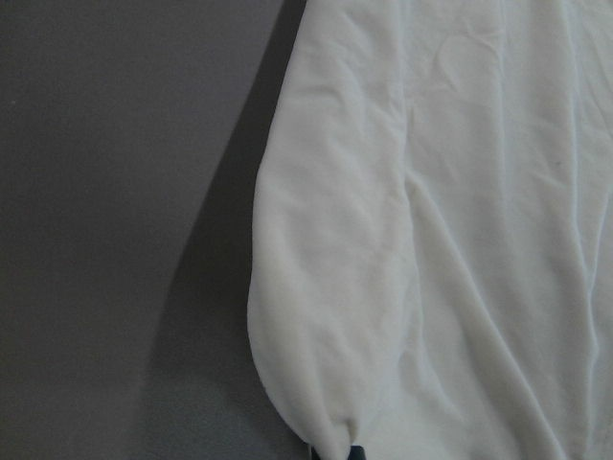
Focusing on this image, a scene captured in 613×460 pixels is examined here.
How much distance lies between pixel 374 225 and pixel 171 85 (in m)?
0.098

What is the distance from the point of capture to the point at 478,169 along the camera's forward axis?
23.1cm

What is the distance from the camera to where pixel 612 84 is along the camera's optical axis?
0.275 m

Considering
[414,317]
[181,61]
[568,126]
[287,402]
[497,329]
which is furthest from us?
[568,126]

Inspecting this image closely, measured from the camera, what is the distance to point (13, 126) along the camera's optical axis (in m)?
0.154

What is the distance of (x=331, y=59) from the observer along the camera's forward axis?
19.4 centimetres

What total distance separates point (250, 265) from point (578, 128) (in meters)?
0.213

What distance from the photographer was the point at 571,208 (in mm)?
254

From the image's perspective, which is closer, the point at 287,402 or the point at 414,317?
the point at 287,402

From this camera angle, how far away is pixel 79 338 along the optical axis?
0.161 meters

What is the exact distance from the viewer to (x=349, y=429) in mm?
151

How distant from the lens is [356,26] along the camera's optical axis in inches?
7.82

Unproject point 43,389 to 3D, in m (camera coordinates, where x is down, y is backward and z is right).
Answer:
(0.055, -0.156, -0.093)

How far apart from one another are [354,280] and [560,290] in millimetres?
145

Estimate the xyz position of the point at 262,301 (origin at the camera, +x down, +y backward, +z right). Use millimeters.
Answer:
(24, -155, -15)

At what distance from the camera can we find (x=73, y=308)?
0.160 metres

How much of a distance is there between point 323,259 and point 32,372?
0.110 meters

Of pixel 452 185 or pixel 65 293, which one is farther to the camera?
pixel 452 185

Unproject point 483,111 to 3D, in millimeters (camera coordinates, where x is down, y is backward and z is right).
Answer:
(-63, -231, 92)

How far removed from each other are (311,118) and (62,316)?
122mm

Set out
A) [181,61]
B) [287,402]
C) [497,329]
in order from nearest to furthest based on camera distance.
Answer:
[287,402]
[181,61]
[497,329]

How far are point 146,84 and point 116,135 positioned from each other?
0.023 metres
